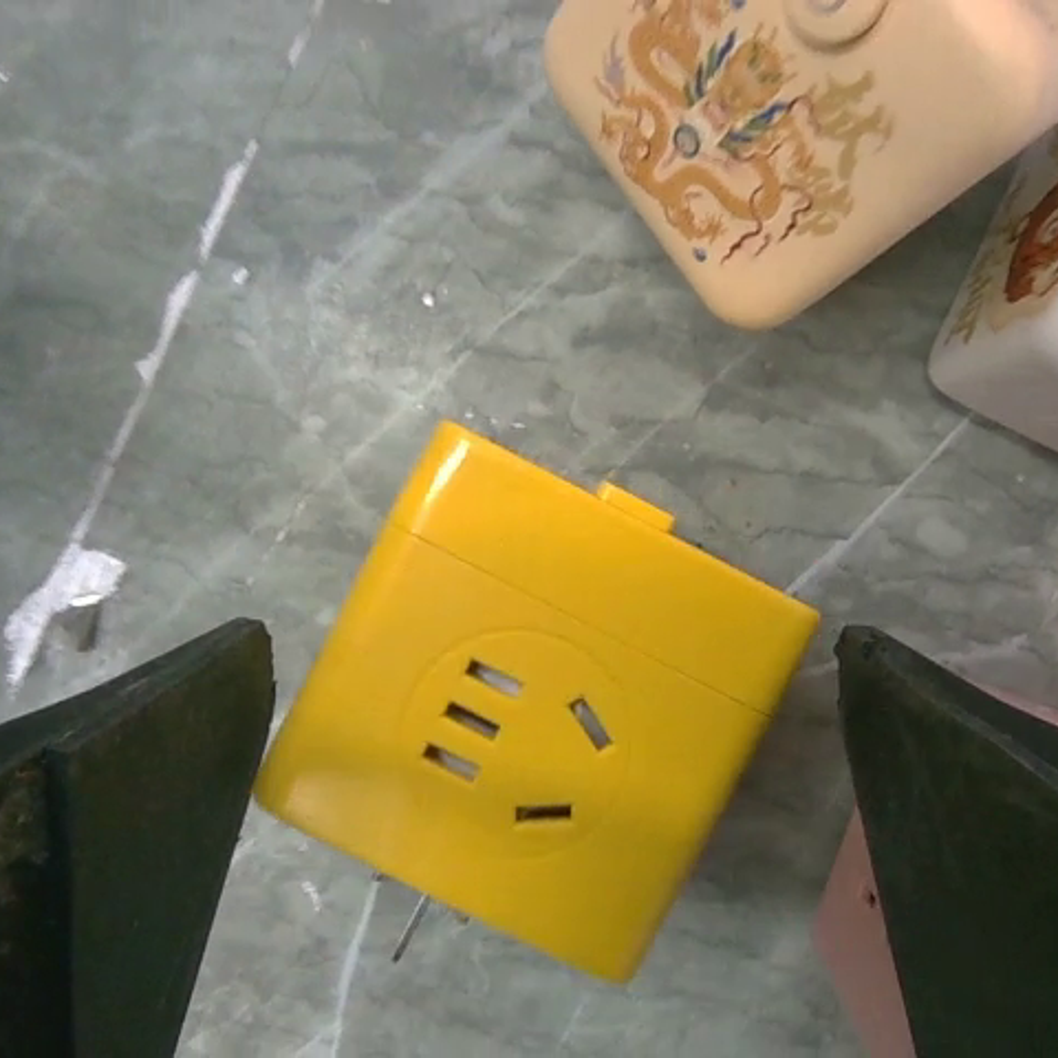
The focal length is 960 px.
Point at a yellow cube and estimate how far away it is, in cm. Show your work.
Location: (527, 721)
Endpoints: (347, 601), (725, 795)
Size in the image = sqrt((725 - 347)**2 + (795 - 601)**2) = 425 px
Physical size ~ 5.7 cm
Distance = focal length * physical size / size in the image = 960 * 5.7 / 425 = 12.9 cm
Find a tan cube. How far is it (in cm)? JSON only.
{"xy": [787, 120], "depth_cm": 12.4}
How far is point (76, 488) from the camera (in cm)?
18.4
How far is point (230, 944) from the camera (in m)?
0.188
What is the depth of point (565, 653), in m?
0.127
